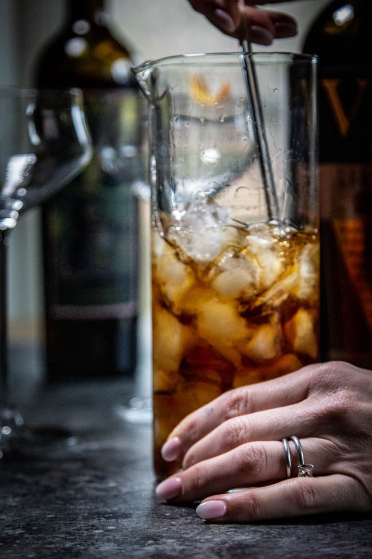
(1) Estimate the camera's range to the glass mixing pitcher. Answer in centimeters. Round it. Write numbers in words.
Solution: fifty-two centimetres
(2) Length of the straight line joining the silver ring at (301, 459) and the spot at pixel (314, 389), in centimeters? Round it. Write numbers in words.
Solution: three centimetres
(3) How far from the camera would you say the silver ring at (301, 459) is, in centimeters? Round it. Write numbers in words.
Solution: fifty centimetres
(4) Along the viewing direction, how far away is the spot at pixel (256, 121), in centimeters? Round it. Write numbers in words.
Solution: fifty-two centimetres
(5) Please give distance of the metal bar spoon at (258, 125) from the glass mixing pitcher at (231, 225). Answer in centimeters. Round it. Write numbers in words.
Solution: four centimetres
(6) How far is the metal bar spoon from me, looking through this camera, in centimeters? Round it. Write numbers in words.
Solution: fifty-two centimetres
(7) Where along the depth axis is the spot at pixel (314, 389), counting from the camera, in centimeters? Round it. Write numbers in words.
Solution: fifty-one centimetres
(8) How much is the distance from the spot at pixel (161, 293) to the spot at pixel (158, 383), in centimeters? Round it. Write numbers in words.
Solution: four centimetres
